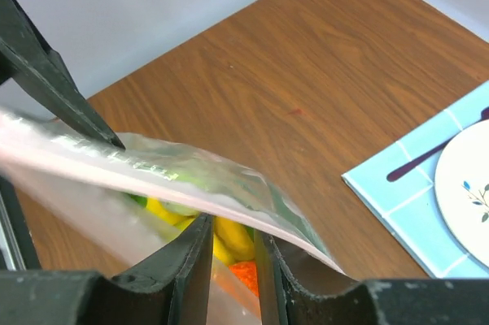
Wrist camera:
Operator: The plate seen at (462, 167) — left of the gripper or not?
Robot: no
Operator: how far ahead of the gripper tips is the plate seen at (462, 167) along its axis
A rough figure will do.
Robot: 18 cm
